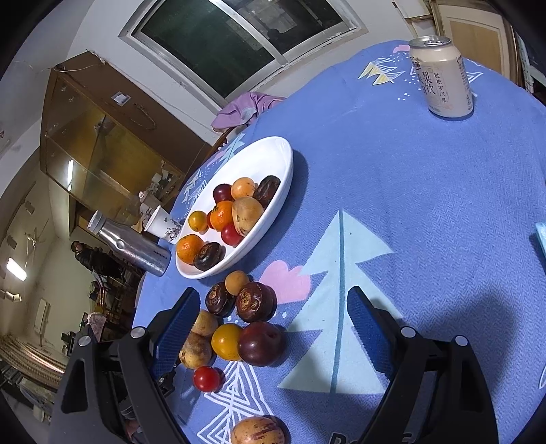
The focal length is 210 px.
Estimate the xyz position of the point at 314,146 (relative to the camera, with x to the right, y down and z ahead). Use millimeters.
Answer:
(58, -126, 288)

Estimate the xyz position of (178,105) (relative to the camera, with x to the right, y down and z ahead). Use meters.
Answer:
(-0.687, -0.912, 1.185)

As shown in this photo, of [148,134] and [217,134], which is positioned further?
[217,134]

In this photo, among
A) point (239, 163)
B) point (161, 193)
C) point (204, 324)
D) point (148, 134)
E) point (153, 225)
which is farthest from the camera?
point (161, 193)

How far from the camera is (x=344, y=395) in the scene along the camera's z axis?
108 millimetres

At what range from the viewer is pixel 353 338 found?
130mm

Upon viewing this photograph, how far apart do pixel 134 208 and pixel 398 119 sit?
2.08 meters

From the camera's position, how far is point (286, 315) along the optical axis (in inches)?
7.05

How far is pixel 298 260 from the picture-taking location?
203mm

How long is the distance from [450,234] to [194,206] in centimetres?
41.6

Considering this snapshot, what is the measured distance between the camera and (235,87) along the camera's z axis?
1242 millimetres

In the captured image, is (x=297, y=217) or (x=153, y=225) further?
(x=153, y=225)

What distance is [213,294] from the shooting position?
9.09 inches

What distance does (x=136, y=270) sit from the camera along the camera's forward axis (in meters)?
1.79

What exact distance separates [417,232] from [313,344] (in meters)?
0.12

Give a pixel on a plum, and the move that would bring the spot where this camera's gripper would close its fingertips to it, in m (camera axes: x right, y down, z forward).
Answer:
(260, 343), offset (-0.012, 0.048, 0.016)

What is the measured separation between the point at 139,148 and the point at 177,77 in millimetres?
573

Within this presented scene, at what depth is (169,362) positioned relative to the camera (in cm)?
7.0
